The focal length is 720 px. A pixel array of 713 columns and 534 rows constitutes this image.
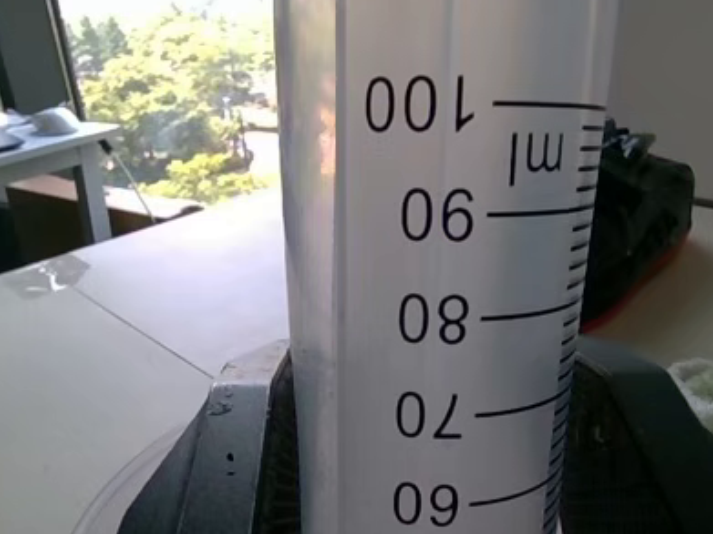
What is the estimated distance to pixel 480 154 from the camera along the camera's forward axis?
0.221 ft

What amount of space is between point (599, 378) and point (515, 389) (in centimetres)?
1.2

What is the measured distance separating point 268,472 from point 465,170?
0.113 ft

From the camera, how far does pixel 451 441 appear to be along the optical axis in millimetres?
73

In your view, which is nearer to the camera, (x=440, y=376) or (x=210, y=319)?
(x=440, y=376)

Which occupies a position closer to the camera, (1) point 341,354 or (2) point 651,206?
(1) point 341,354

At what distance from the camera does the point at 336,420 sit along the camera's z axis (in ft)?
0.251

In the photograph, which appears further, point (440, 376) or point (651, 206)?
point (651, 206)

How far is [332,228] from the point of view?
0.072m

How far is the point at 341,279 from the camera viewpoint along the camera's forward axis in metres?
0.072

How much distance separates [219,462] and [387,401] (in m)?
0.018

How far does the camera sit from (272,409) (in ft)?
0.256

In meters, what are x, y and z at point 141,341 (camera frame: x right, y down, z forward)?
(-0.134, 0.047, 0.442)

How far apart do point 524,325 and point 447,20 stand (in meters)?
0.029

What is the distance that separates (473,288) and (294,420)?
1.11 inches

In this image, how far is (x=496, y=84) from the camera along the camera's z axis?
0.218ft

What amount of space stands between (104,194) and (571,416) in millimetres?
991

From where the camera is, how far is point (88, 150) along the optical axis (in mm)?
963

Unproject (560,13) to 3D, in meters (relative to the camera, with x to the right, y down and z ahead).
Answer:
(0.018, -0.023, 0.068)

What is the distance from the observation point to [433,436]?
73mm

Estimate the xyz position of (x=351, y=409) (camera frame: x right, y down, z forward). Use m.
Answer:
(-0.001, 0.015, 0.075)
